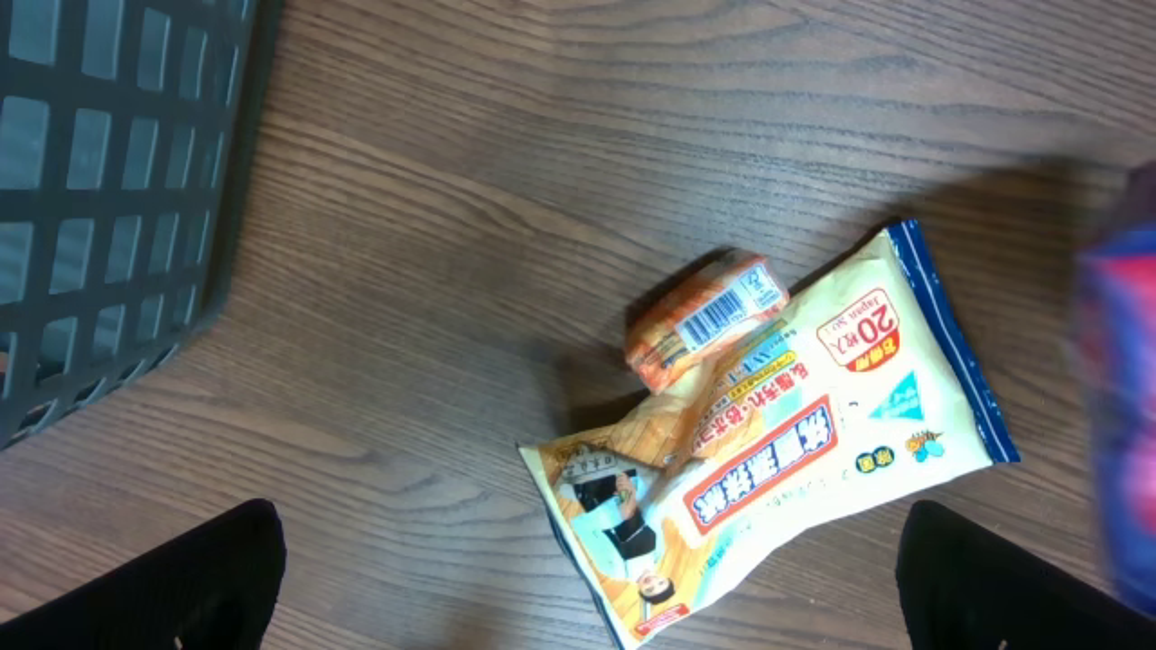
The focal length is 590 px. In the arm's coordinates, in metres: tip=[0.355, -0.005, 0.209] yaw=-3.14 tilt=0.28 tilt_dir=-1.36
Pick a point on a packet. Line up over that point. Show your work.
Packet: at (837, 416)
Going straight down, the gripper lands at: (603, 317)
Gap right in the image ≈ 0.115 m
Gap up in the image ≈ -0.041 m
Image right, in the arm's axes = (cos(yaw), sin(yaw)) = (cos(-3.14), sin(-3.14)) = (-1.000, -0.002)
Image up, in the arm's axes = (-sin(yaw), cos(yaw)) = (0.002, -1.000)
Move = gap right × image right + gap up × image up = 0.115 × (-1.000, -0.002) + (-0.041) × (0.002, -1.000) = (-0.115, 0.041) m
New position = tip + move = (0.355, -0.005) + (-0.115, 0.041) = (0.240, 0.036) m
Length of the move = √((-0.115)² + 0.041²) = 0.122 m
Lined up before moving (within 0.02 m)? 0.122 ≥ 0.02, so no
